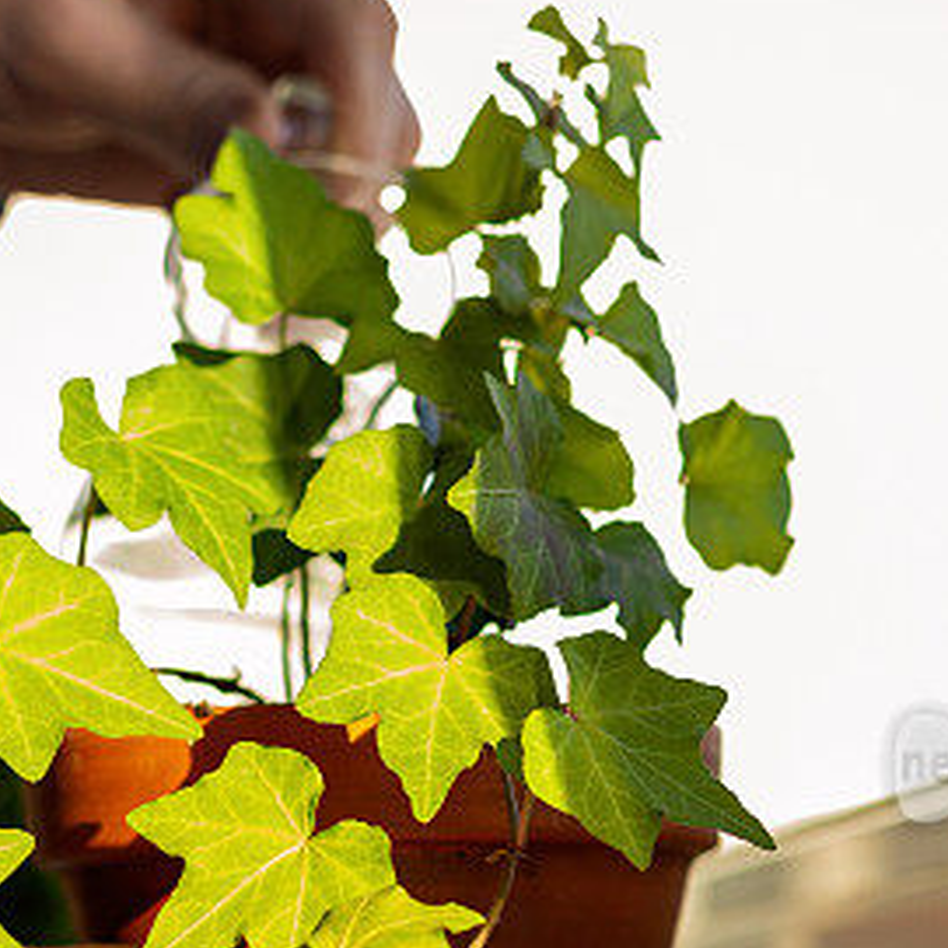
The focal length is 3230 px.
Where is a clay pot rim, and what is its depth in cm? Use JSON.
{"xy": [337, 753], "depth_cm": 74.7}
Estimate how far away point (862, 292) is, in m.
1.00
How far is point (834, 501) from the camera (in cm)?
103.6
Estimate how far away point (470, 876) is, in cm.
75.3
